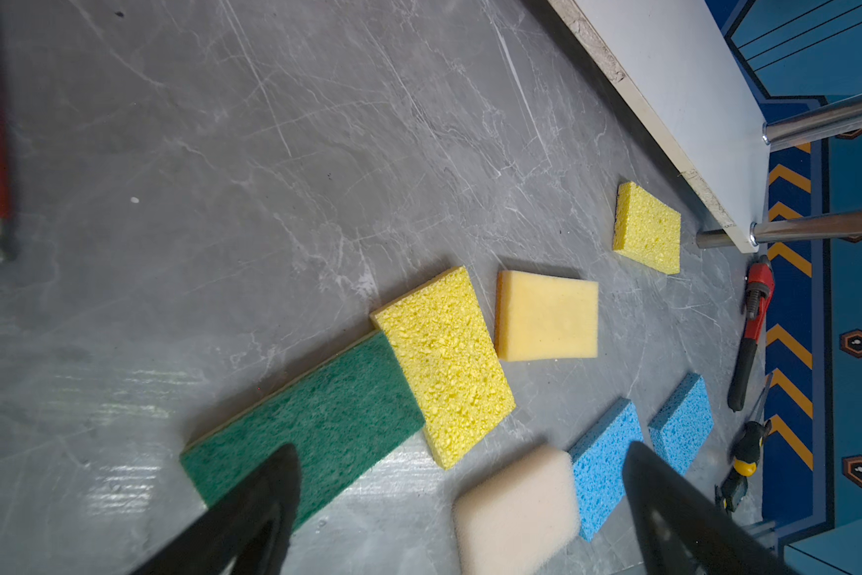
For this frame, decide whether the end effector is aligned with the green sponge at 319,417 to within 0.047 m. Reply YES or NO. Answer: NO
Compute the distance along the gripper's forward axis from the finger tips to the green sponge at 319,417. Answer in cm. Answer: 7.4
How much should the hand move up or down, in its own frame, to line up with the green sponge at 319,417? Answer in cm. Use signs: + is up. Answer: -6.8
